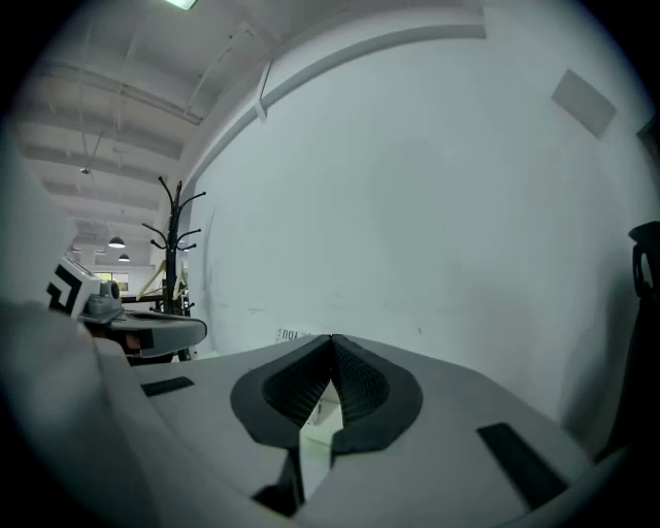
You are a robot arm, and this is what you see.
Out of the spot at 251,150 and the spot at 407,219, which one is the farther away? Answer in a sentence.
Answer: Given the spot at 251,150 and the spot at 407,219, the farther one from the lens is the spot at 251,150.
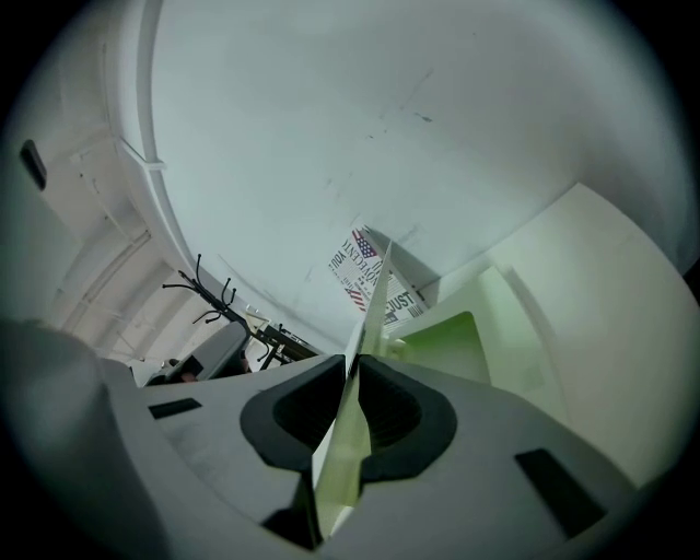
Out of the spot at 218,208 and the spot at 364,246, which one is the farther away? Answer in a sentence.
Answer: Given the spot at 218,208 and the spot at 364,246, the farther one from the lens is the spot at 218,208.
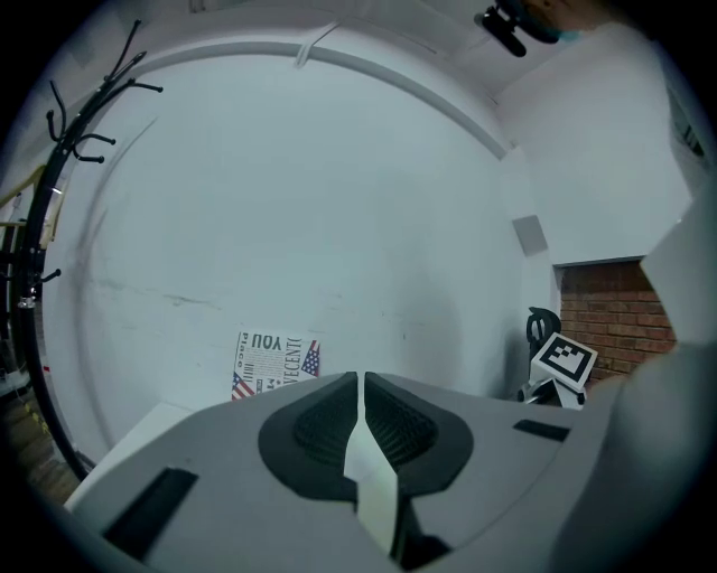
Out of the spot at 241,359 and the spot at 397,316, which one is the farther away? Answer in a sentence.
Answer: Given the spot at 241,359 and the spot at 397,316, the farther one from the lens is the spot at 397,316.
